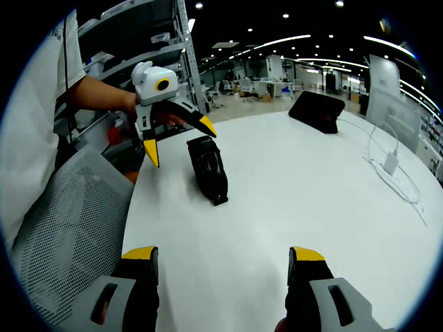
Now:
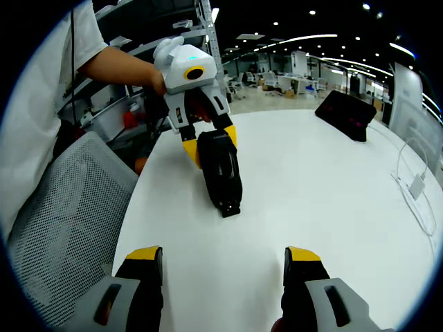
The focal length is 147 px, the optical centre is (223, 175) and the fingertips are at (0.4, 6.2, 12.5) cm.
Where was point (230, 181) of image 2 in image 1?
[218, 175]
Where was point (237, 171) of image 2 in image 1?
[222, 167]
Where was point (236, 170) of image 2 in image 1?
[221, 166]
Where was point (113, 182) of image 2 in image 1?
[112, 190]
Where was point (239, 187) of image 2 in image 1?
[225, 180]
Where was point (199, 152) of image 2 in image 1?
[190, 154]
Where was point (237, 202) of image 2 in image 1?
[225, 192]
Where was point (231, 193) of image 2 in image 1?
[219, 185]
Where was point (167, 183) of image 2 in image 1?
[162, 186]
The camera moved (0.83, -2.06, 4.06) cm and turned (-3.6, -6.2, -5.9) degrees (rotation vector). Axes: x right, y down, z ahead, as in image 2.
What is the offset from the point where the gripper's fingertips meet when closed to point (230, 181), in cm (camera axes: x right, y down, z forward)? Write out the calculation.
Same point in image 1: (218, 175)
Lens distortion: small
Without the rotation = (218, 175) rotated by (3.6, 6.2, 5.9) degrees = (234, 166)
Disparity in y = 166 - 181 = -15 px
Pixels from centre = 166 - 175 = -9 px
Depth = (focal length * move down - pixels from centre * move ahead) / disparity = (147 * (-2.06) - (-9) * 4.06) / (-15) = (-302.82 - (-36.54)) / (-15) = -266.28 / (-15) = 17.8 cm
Right of the camera = (x - centre x) * depth / focal length = (230 - 223) * 17.8 / 147 = 0.8 cm
Down from the camera = (y - centre y) * depth / focal length = (181 - 175) * 17.8 / 147 = 0.7 cm
Offset = (right, down, depth) - fingertips = (0.8, 0.7, 17.8) - (0.4, 6.2, 12.5) = (0.4, -5.5, 5.3) cm
Between the fingers? no
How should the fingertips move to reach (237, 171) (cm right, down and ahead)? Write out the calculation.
Same point in image 1: (222, 167)
Lens distortion: small
Without the rotation = (222, 167) rotated by (3.6, 6.2, 5.9) degrees = (239, 158)
Disparity in y = 158 - 171 = -13 px
Pixels from centre = 158 - 175 = -17 px
Depth = (focal length * move down - pixels from centre * move ahead) / disparity = (147 * (-2.06) - (-17) * 4.06) / (-13) = (-302.82 - (-69.02)) / (-13) = -233.8 / (-13) = 18.0 cm
Right of the camera = (x - centre x) * depth / focal length = (237 - 223) * 18.0 / 147 = 1.7 cm
Down from the camera = (y - centre y) * depth / focal length = (171 - 175) * 18.0 / 147 = -0.5 cm
Offset = (right, down, depth) - fingertips = (1.7, -0.5, 18.0) - (0.4, 6.2, 12.5) = (1.3, -6.7, 5.5) cm
Between the fingers? no
